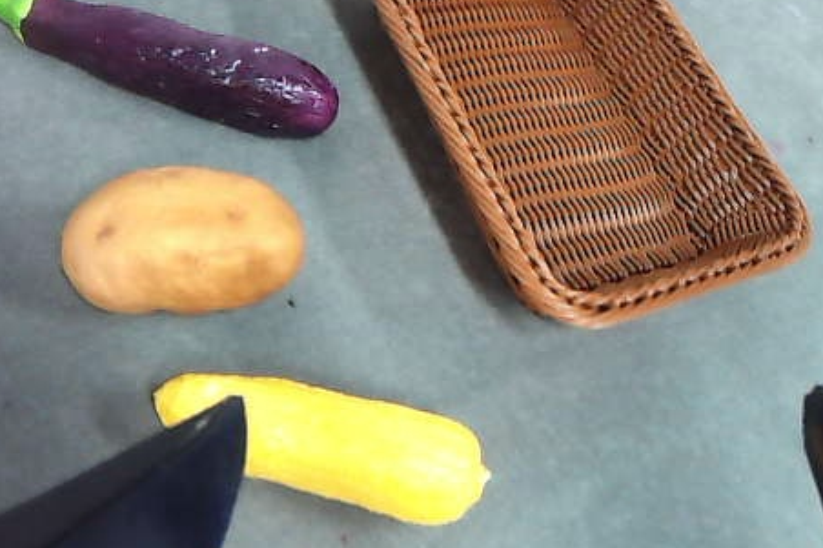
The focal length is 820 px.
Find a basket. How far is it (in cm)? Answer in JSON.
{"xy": [627, 193], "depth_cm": 50.6}
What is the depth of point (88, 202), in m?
0.338
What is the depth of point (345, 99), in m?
0.471
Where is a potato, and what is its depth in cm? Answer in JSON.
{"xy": [170, 239], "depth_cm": 32.8}
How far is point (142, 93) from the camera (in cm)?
41.4
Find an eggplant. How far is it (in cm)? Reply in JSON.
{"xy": [250, 86], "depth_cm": 40.6}
